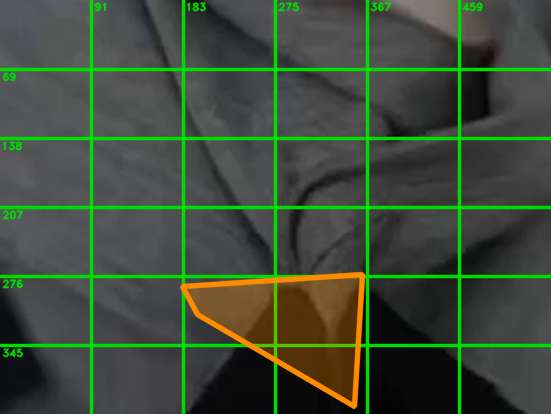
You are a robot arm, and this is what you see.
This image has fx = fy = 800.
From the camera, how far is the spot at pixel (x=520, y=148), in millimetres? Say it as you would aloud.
one hundred forty-six millimetres
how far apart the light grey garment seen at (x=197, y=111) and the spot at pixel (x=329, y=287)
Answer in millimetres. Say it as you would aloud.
sixty millimetres
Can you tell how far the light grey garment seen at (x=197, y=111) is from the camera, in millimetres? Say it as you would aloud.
one hundred fifty-five millimetres
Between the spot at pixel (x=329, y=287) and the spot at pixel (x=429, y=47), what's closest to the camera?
the spot at pixel (x=329, y=287)
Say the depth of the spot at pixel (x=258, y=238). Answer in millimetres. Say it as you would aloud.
one hundred fifty-six millimetres
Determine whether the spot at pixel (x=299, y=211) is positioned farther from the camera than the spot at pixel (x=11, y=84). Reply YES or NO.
NO
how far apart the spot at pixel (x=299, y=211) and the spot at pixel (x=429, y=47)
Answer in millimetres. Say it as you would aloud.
forty-four millimetres
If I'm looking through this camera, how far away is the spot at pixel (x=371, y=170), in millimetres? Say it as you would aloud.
one hundred thirty-seven millimetres
